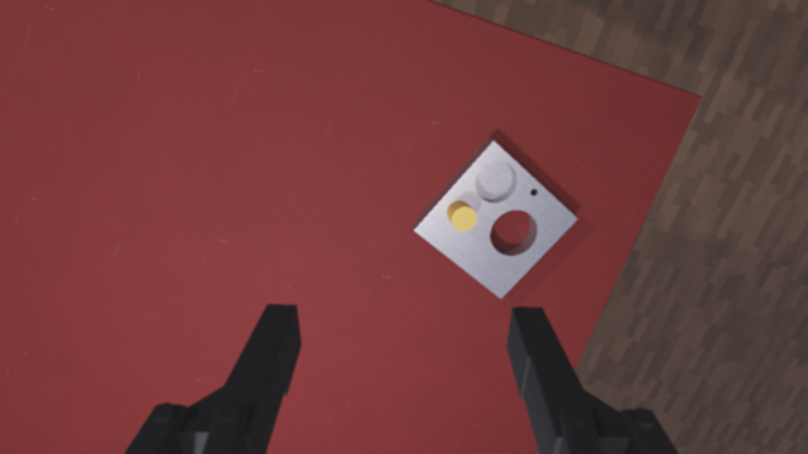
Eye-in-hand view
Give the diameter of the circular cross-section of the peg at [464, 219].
0.023 m.
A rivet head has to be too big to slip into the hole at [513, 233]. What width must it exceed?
0.048 m.
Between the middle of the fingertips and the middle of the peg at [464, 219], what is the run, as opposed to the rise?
0.103 m.
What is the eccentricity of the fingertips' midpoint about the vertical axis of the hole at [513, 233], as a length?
0.164 m.
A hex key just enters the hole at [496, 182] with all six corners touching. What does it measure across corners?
0.041 m.
